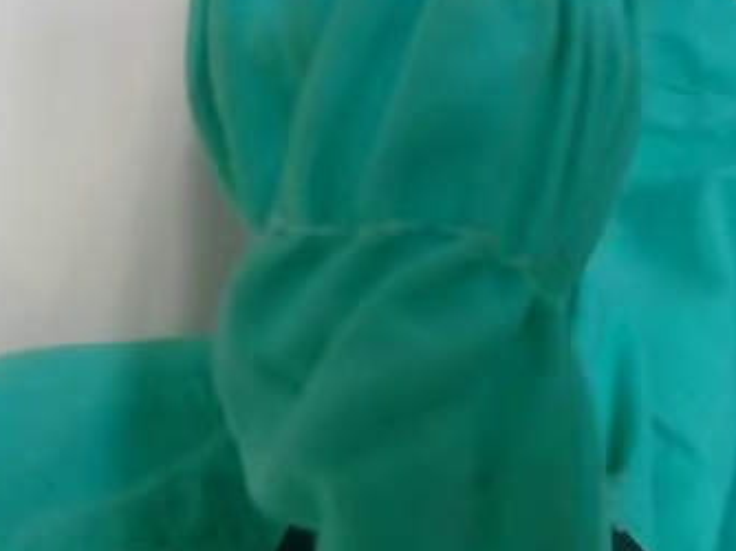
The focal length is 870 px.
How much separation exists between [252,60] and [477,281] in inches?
1.08

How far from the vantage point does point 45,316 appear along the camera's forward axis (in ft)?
0.683

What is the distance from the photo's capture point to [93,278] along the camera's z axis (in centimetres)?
21.4

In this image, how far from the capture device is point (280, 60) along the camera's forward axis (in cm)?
7.5

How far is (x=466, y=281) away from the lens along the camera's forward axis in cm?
6.6

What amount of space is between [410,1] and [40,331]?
16.0cm

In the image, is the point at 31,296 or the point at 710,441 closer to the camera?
the point at 710,441

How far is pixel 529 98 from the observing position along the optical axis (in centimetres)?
7.3

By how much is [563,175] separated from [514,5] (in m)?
0.015

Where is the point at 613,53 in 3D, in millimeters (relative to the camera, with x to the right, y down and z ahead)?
(21, -19, 77)

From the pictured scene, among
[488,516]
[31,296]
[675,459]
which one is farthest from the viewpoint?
[31,296]

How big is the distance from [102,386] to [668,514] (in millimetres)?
86

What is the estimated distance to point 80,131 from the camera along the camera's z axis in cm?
23.7

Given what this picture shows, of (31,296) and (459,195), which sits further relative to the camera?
(31,296)

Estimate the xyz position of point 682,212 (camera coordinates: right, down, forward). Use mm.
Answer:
(53, -10, 148)

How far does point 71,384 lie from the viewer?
0.136m

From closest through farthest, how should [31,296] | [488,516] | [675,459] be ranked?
1. [488,516]
2. [675,459]
3. [31,296]

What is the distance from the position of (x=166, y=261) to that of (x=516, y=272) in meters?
0.162

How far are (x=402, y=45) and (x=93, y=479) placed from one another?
0.275 ft

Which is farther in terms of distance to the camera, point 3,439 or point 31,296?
point 31,296

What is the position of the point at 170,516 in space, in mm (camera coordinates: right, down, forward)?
(-28, 34, 120)

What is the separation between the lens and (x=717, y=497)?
0.387ft

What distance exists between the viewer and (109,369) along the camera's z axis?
13.8 centimetres
